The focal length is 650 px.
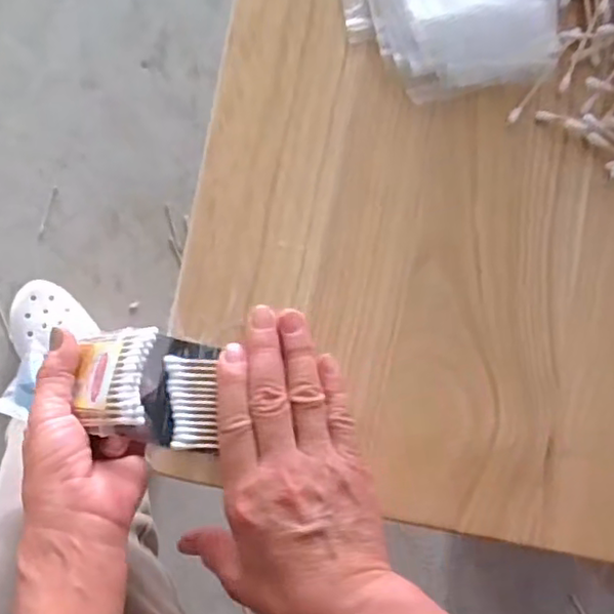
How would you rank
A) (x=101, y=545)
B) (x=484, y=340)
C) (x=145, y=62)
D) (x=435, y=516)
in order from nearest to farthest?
(x=101, y=545) → (x=435, y=516) → (x=484, y=340) → (x=145, y=62)

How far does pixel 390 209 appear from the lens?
41.5 centimetres

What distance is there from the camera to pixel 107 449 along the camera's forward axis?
0.36 meters

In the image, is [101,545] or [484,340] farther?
[484,340]

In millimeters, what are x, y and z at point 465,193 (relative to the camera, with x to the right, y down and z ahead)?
(91, -62, 434)

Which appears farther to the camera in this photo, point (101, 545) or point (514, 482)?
point (514, 482)

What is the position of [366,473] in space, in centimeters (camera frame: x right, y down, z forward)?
(3.1, 9.1, 34.7)

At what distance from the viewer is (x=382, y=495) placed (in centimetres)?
36.3

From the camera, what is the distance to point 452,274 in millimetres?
414

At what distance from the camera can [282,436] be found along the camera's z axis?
34.6 centimetres

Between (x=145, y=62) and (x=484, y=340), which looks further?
(x=145, y=62)

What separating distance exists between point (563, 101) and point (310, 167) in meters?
0.16

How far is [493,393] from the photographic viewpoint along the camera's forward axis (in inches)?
15.64

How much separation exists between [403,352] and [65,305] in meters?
0.56

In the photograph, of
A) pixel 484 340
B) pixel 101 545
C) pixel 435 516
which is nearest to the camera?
pixel 101 545

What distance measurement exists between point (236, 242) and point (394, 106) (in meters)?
0.13

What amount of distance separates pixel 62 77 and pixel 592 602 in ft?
3.43

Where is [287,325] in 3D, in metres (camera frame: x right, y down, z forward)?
(-0.013, 0.013, 0.375)

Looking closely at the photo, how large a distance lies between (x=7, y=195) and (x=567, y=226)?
762 millimetres

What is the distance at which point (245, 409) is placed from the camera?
13.79 inches

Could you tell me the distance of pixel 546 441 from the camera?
0.39m

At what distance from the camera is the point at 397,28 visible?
43.7 cm

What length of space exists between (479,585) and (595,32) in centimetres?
64.5
